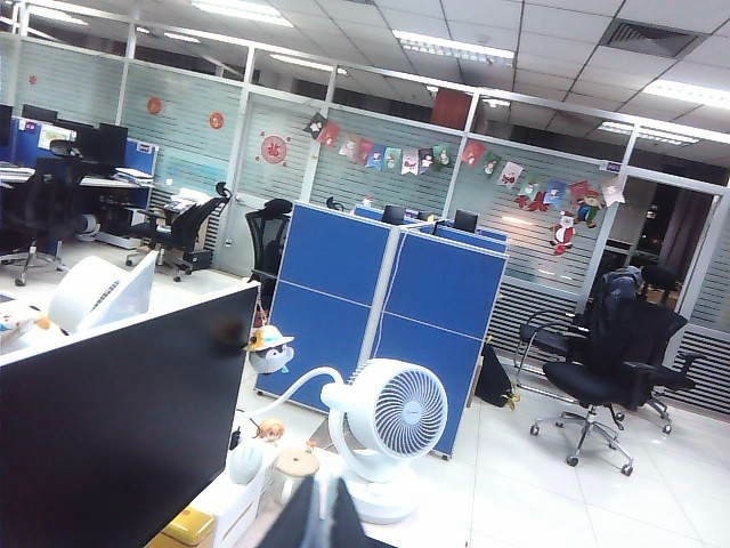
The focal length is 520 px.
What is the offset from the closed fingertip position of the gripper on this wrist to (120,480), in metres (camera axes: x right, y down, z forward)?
(-0.265, 0.183, 0.466)

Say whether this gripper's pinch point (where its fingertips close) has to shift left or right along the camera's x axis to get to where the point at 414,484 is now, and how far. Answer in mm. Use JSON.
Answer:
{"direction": "right", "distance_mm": 98}

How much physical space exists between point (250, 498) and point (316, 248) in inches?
76.60

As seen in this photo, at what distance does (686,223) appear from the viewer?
461.5 centimetres

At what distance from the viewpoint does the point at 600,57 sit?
3705 mm

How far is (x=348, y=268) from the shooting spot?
2.795 m

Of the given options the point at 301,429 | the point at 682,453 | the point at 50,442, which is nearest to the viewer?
the point at 50,442

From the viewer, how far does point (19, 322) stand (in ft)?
4.130

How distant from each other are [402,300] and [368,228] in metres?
0.426

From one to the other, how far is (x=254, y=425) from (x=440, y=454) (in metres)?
1.984

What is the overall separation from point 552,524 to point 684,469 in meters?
1.460

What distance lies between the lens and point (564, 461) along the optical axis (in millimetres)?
3158

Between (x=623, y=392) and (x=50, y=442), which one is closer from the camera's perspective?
(x=50, y=442)

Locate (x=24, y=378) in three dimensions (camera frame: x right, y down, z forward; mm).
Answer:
(-274, 80, 406)

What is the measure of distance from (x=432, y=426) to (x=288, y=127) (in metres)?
4.199

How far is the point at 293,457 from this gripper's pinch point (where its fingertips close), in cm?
106.7

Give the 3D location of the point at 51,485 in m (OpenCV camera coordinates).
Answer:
(-0.286, 0.186, 0.459)

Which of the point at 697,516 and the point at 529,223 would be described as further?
the point at 529,223

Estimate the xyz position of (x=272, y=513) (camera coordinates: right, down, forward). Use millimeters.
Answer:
(-204, 471, 1031)

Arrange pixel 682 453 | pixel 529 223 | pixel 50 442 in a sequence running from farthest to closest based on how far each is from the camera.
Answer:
pixel 529 223 > pixel 682 453 > pixel 50 442

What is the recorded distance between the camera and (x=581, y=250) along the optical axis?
467.6 centimetres

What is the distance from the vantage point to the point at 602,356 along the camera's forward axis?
3405mm

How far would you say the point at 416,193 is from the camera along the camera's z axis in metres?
4.785

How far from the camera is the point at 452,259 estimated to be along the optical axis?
271.6cm

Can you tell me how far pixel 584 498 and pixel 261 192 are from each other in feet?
11.980

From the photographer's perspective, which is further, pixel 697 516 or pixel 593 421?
pixel 593 421

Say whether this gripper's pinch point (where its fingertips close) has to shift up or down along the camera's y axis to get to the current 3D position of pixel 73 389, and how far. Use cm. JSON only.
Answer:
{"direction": "down", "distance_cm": 6.3}
